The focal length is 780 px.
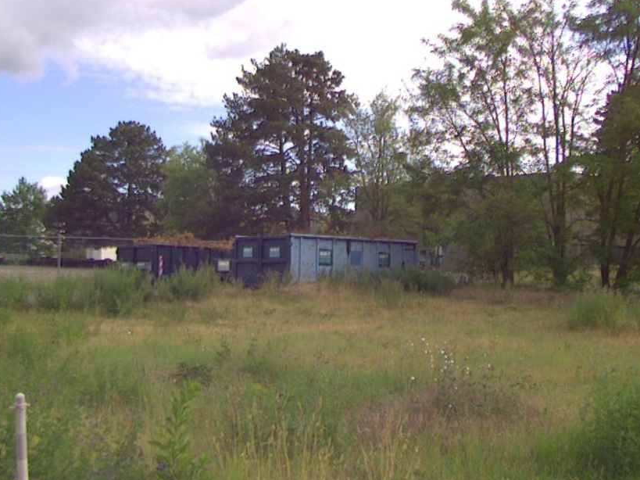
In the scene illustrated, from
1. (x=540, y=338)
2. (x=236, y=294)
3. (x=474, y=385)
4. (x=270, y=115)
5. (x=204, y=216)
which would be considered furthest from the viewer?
(x=270, y=115)

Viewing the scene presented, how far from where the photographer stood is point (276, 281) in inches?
803

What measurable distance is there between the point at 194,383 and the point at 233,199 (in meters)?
53.6

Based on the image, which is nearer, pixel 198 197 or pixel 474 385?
pixel 474 385

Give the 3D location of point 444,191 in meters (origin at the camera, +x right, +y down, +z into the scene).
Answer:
(3.72, -1.41, 24.25)

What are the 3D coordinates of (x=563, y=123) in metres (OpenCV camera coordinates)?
(7.58, -3.52, 25.67)

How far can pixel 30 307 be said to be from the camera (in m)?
14.7

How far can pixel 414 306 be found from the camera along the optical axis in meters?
19.3

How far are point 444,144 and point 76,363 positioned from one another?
62.8ft

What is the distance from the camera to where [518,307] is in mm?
19752

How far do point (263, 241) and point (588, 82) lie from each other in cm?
1171

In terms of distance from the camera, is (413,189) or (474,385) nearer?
(474,385)

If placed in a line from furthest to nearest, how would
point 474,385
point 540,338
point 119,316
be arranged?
point 119,316 → point 540,338 → point 474,385

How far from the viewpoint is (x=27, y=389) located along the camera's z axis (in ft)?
21.4

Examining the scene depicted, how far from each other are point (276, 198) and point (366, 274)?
36574 mm

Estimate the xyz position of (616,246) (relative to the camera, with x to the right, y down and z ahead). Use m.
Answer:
(8.90, 0.22, 24.63)

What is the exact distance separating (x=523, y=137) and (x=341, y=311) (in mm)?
13160

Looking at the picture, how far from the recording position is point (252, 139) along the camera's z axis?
63098mm

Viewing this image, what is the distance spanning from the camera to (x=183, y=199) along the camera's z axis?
7745 cm

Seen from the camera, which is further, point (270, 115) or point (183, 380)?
point (270, 115)

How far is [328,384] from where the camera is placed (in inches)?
332

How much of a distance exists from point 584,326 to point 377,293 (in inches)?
198

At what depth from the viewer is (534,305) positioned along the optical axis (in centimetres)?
2008
